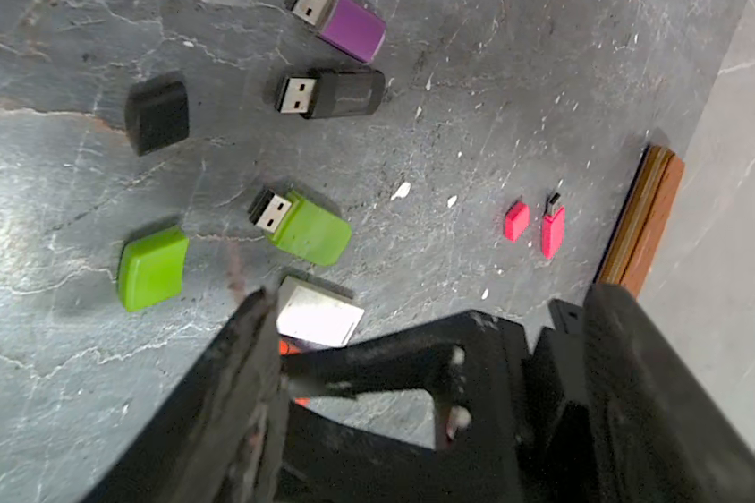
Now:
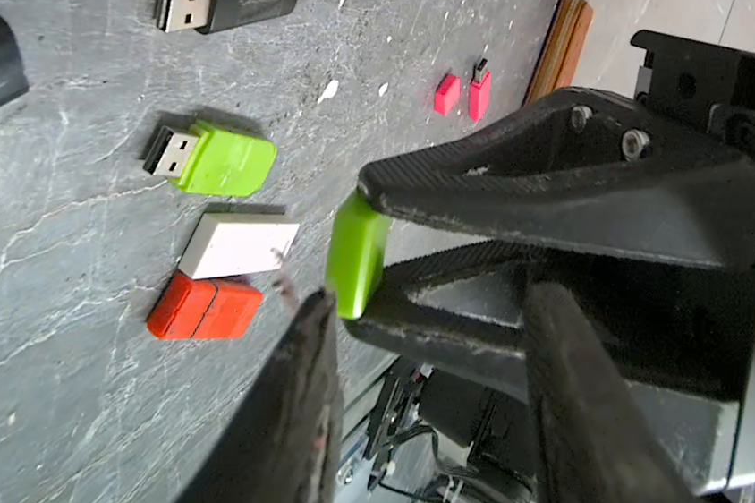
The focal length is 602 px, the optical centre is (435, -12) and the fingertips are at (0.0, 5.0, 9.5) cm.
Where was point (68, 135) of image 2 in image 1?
[203, 179]
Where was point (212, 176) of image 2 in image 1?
[298, 240]
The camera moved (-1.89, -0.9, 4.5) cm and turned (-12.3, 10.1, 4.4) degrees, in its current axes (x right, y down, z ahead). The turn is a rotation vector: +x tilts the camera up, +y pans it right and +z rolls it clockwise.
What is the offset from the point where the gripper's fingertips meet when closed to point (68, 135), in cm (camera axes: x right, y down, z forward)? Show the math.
Match in image 1: (203, 179)
Lens distortion: small, but non-square pixels can throw off triangulation
Depth ≈ 14.1 cm
Right of the camera ≈ -8.6 cm
Down from the camera ≈ 3.2 cm
From the fingertips = (right, down, depth) - fingertips = (-8.6, 3.2, 14.1) - (0.0, 5.0, 9.5) = (-8.6, -1.8, 4.6) cm
Between the fingers? no
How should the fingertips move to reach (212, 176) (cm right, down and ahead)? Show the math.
Match in image 1: (298, 240)
Lens distortion: small, but non-square pixels can throw off triangulation
Depth ≈ 18.1 cm
Right of the camera ≈ -6.7 cm
Down from the camera ≈ 5.3 cm
From the fingertips = (right, down, depth) - fingertips = (-6.7, 5.3, 18.1) - (0.0, 5.0, 9.5) = (-6.7, 0.3, 8.6) cm
Between the fingers? no
